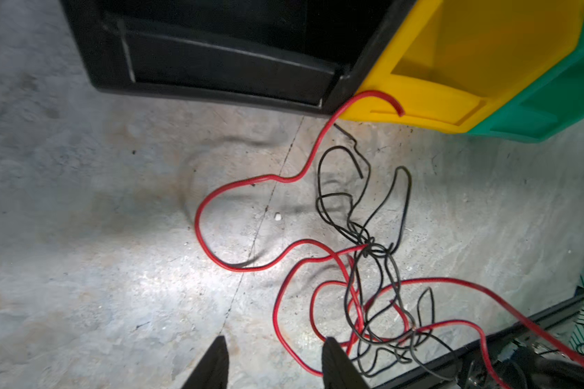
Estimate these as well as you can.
<question>What distance is the yellow bin at (467,51) from the robot's fingertips in centimetres? Reply in plain English.</question>
<answer>My estimate: 22.6cm.</answer>
<question>Give me the in-plane correction for aiming the gripper at the green plastic bin at (534,106). In centimetres, please. Reply in plain English.</question>
<answer>21.1cm right and 7.6cm up should do it.</answer>
<question>Tell me how much farther the gripper must advance to line up with the green plastic bin at (534,106). In centimetres, please. Reply in plain English.</question>
<answer>14.0cm along the approach axis.</answer>
